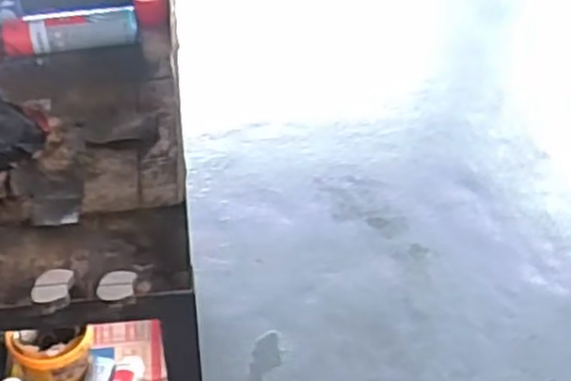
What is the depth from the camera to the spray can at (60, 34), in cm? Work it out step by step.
Opposite edges: (1, 37), (138, 24)
True span across the line of sight ≈ 24.5 cm
Apparent span = √((138 − 1)² + (37 − 24)²) = 138 px
Focal length ≈ 710 px
Distance = focal length × true span / apparent span = 710 × 24.5 / 138 = 126.1 cm
